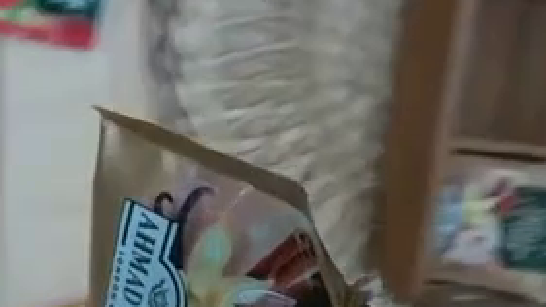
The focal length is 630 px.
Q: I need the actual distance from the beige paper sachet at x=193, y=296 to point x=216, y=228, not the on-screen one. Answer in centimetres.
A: 1.5
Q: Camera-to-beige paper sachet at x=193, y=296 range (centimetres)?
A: 11.8
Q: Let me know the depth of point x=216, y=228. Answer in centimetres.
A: 11.4
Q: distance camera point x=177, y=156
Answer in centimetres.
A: 11.5
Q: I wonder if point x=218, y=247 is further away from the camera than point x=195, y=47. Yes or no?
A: No.
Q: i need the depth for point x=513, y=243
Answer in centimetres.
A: 30.5
